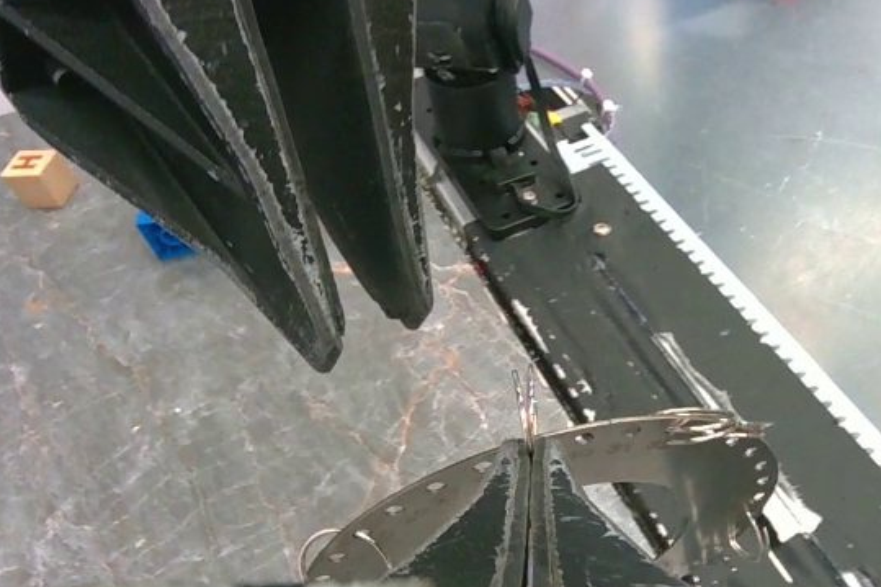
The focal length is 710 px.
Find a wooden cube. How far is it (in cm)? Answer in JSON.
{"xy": [38, 174], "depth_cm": 49.6}
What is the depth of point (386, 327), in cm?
42.9
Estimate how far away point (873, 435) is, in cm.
36.2
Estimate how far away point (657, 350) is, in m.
0.41
